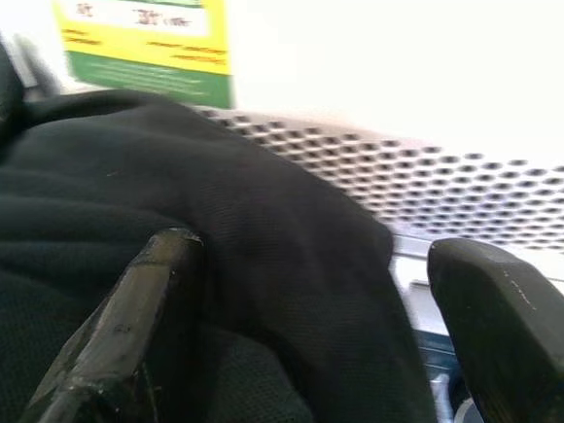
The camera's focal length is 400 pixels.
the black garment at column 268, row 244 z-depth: 95 millimeters
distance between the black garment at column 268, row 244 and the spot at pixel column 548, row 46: 93 millimeters
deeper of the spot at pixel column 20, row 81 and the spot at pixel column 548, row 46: the spot at pixel column 20, row 81
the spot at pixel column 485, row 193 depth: 150 millimeters
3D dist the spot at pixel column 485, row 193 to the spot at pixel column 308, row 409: 115 millimeters
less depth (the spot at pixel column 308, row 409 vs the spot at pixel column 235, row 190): the spot at pixel column 308, row 409
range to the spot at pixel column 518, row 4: 103 millimeters
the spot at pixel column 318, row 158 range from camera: 157 millimeters
